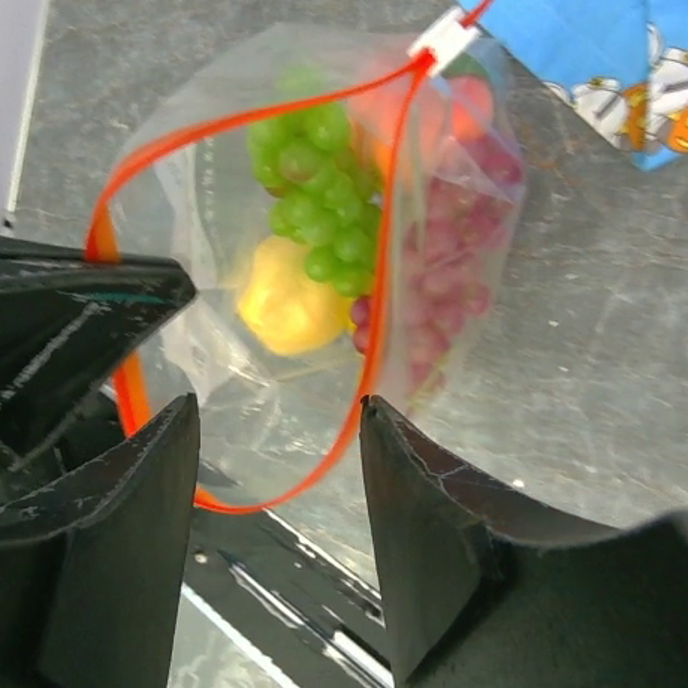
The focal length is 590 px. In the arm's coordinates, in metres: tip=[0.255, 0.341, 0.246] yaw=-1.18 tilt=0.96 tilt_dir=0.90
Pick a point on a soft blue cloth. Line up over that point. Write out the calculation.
Soft blue cloth: pixel (676, 36)
Going straight down, the gripper lands at: (508, 337)
Offset right in the image ~ 0.075 m
Offset up in the image ~ 0.148 m
Image right, in the arm's axes = (cos(yaw), sin(yaw)) = (cos(-1.18), sin(-1.18)) = (0.381, -0.925)
Image up, in the arm's axes = (-sin(yaw), cos(yaw)) = (0.925, 0.381)
Move = offset right * image right + offset up * image up = 0.075 * (0.381, -0.925) + 0.148 * (0.925, 0.381) = (0.165, -0.013) m
Goal = tip + move = (0.255, 0.341) + (0.165, -0.013) = (0.420, 0.328) m
Distance to move = sqrt(0.165**2 + (-0.013)**2) = 0.166 m
Already lined up (within 0.02 m)? 0.166 >= 0.02, so no
